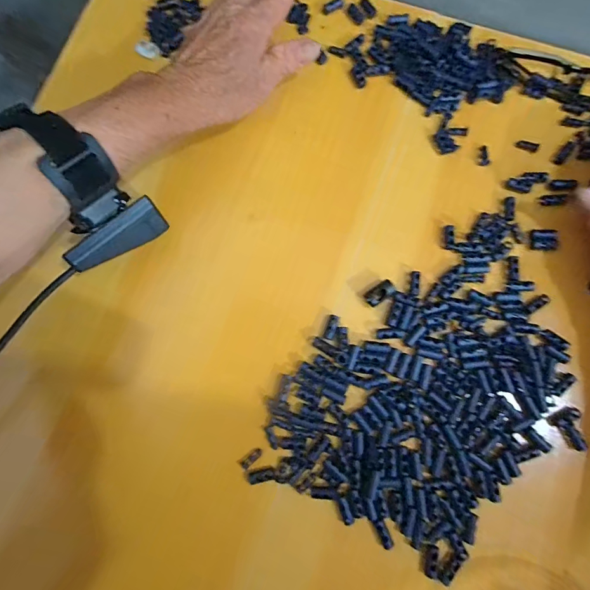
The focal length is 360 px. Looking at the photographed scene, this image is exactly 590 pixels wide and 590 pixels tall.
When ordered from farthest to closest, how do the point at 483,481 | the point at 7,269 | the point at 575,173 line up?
the point at 575,173 > the point at 483,481 > the point at 7,269

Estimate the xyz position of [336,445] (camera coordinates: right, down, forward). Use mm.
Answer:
(29, 104, 252)

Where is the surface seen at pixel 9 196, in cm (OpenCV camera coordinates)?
(-15.4, -5.3, 19.5)

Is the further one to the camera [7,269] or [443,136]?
[443,136]

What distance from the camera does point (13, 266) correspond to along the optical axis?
0.716 feet

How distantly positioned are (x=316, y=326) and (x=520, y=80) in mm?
267

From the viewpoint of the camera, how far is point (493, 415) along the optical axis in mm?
255

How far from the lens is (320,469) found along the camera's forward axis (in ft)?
0.83

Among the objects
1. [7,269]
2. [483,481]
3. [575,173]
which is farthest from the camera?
[575,173]

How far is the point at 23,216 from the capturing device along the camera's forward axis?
205 millimetres

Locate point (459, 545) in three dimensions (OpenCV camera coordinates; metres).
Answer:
(0.109, 0.166, 0.239)

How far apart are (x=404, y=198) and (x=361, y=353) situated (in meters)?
0.13

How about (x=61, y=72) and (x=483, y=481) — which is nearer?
(x=483, y=481)

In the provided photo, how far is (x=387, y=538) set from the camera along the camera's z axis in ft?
0.79

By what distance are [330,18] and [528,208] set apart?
234mm

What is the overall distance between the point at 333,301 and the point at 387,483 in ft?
0.43

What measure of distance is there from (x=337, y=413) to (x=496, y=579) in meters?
0.15

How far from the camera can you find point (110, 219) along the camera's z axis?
0.815ft

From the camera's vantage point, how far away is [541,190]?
0.29 meters

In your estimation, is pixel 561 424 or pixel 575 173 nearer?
pixel 561 424

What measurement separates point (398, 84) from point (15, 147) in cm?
27.7

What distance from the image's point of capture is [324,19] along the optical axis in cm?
31.7

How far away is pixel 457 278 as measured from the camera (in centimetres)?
27.1
